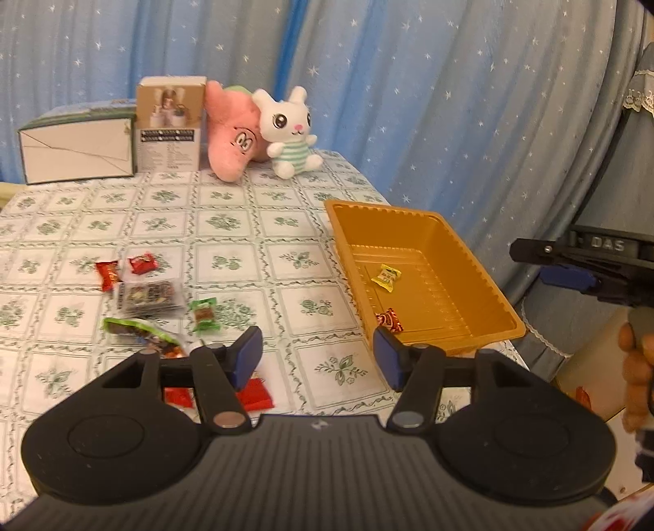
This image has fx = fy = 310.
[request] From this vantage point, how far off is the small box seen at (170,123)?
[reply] The distance between the lens and the small box seen at (170,123) is 48.6 cm.
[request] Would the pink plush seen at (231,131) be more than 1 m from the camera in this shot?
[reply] Nope
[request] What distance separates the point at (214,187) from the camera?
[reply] Relative to the camera, the point at (214,187) sits at a depth of 52.5 cm.
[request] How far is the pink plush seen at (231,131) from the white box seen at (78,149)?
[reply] The distance separating the pink plush seen at (231,131) and the white box seen at (78,149) is roughly 31.8 cm.
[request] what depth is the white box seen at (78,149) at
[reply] In this image, the depth of the white box seen at (78,149) is roughly 42.0 cm.
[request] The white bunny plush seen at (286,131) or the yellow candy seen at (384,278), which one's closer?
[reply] Of the yellow candy seen at (384,278) and the white bunny plush seen at (286,131), the camera is closer to the yellow candy.
